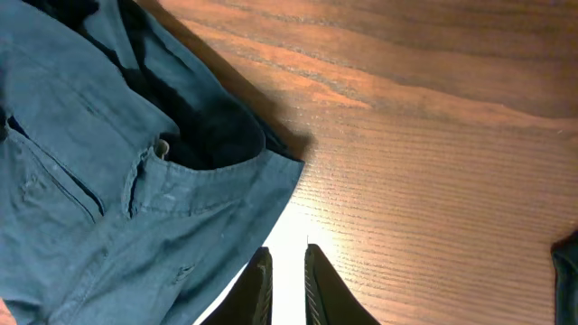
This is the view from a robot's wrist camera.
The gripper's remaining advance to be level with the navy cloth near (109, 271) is 10 cm.
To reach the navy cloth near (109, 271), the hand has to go left.
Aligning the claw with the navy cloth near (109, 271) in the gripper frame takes 14 cm to the left and 11 cm down.
